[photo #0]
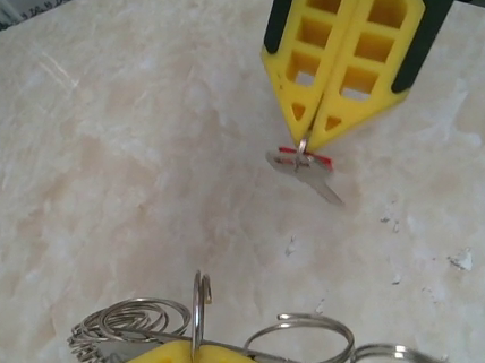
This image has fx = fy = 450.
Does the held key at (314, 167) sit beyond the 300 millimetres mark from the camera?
no
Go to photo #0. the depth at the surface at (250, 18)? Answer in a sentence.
I'd say 494 millimetres.
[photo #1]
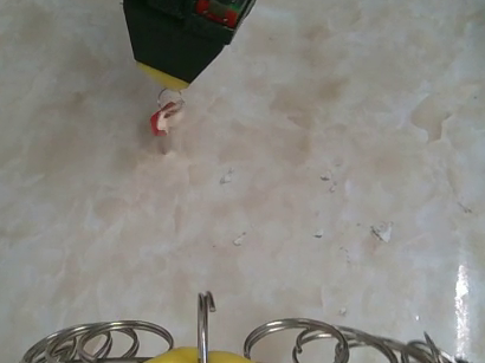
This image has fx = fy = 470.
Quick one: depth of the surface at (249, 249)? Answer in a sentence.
The camera is 315 millimetres from the surface at (249, 249).
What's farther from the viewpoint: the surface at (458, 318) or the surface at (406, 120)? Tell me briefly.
Probably the surface at (406, 120).
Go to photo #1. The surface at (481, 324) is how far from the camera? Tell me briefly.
288 millimetres.
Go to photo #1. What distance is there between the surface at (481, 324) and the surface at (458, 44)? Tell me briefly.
About 245 millimetres.
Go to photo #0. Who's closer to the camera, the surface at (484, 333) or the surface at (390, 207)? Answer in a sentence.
It's the surface at (484, 333).
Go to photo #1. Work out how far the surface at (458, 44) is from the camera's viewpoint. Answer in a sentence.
The surface at (458, 44) sits about 419 millimetres away.
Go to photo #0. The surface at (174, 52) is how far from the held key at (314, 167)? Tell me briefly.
roughly 384 millimetres
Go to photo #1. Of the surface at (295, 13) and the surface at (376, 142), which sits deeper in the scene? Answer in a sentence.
The surface at (295, 13) is more distant.
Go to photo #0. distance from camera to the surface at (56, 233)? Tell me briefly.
Estimated at 450 millimetres.
